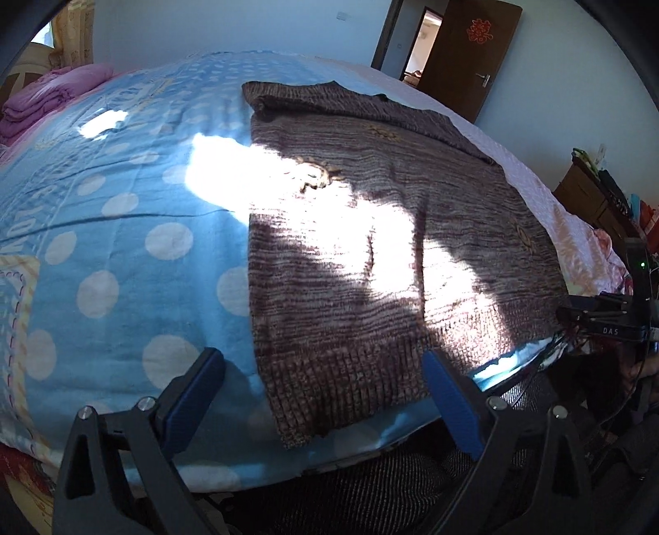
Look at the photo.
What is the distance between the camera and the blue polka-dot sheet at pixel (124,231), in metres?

0.121 metres

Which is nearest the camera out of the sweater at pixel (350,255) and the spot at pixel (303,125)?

the sweater at pixel (350,255)

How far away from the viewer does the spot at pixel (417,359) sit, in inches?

5.1 inches

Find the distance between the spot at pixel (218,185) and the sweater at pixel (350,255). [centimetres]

10.9 centimetres

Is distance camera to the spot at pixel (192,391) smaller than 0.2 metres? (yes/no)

yes

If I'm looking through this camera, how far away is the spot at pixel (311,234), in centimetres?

15.4 centimetres

